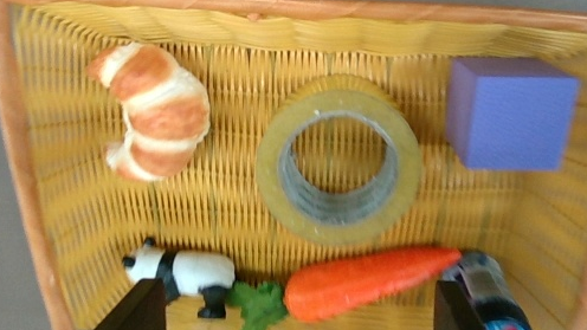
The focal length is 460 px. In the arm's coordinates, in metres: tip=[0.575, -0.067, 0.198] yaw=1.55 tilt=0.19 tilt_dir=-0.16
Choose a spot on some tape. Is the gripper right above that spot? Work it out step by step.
Tape: at (340, 159)
Where the gripper would land: (321, 143)
Offset right in the picture ≈ 0.015 m
Offset up in the picture ≈ -0.013 m
Picture right, in the arm's axes = (cos(yaw), sin(yaw)) = (cos(1.55), sin(1.55)) = (0.021, 1.000)
Picture up, in the arm's axes = (-sin(yaw), cos(yaw)) = (-1.000, 0.021)
Move = offset right × picture right + offset up × picture up = 0.015 × (0.021, 1.000) + (-0.013) × (-1.000, 0.021) = (0.013, 0.015) m
Target = tip + move = (0.575, -0.067) + (0.013, 0.015) = (0.588, -0.052) m
Distance to move = √(0.013² + 0.015²) = 0.01985 m
Lined up (within 0.02 m)? 0.01985 < 0.02, so yes
